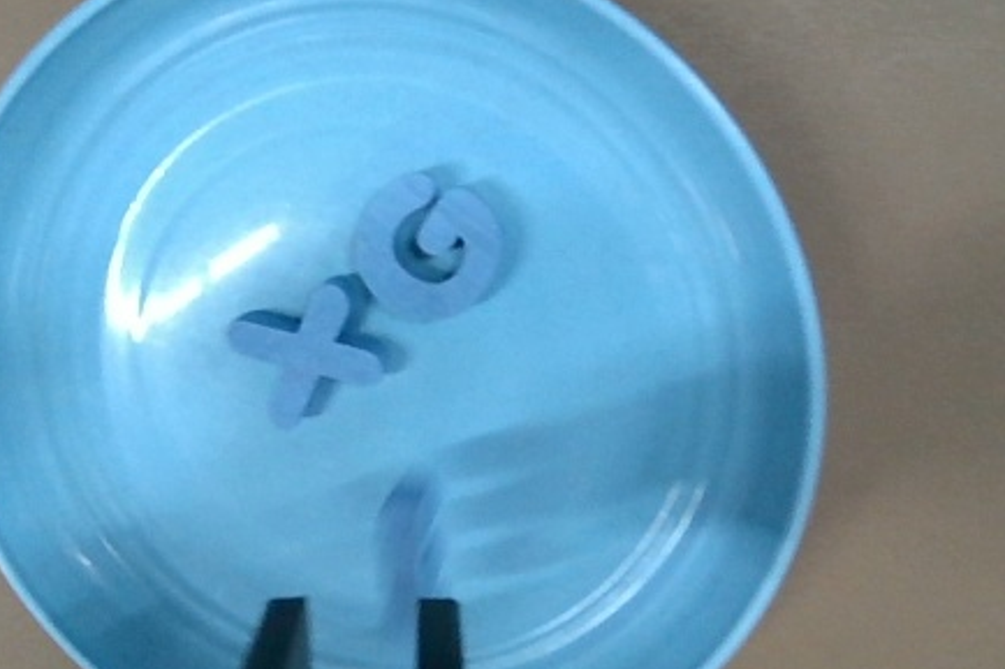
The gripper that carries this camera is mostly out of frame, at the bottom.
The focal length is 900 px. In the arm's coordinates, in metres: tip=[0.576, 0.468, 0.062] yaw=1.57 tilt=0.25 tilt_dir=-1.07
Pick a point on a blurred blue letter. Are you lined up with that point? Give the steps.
Blurred blue letter: pixel (406, 535)
Where the gripper would land: (421, 514)
Offset right in the image ≈ -0.004 m
Offset up in the image ≈ -0.006 m
Image right, in the arm's axes = (cos(yaw), sin(yaw)) = (cos(1.57), sin(1.57)) = (0.001, 1.000)
Image up, in the arm's axes = (-sin(yaw), cos(yaw)) = (-1.000, 0.001)
Move = offset right × image right + offset up × image up = -0.004 × (0.001, 1.000) + (-0.006) × (-1.000, 0.001) = (0.006, -0.004) m
New position = tip + move = (0.576, 0.468) + (0.006, -0.004) = (0.582, 0.464) m
Distance to move = √(0.006² + (-0.004)²) = 0.007 m
Lined up (within 0.02 m)? 0.007 < 0.02, so yes
